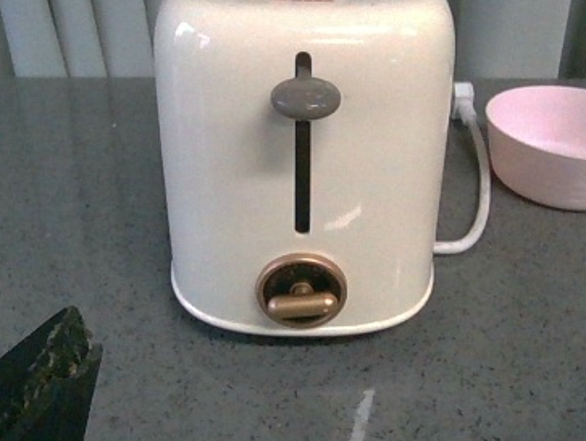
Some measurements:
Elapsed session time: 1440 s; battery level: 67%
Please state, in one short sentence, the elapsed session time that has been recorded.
The recorded elapsed session time is 1440 s.

Estimate depth: the surface at x=352, y=302. (Unit: meters)
0.284

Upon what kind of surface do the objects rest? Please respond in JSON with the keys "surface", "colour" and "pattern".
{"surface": "countertop", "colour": "grey", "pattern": "speckled"}

Of the toaster seen at x=307, y=139 and the surface at x=538, y=92, which sits deeper in the scene?
surface at x=538, y=92

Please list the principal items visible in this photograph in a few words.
Toaster, pink bowl, white cord, dark object at the lower left.

The surface at x=409, y=272: less than 0.7 m from camera?
yes

Is it the surface at x=523, y=411 or the surface at x=305, y=141 that's farther from the camera?
surface at x=523, y=411

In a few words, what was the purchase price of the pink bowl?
The photograph cannot show this.

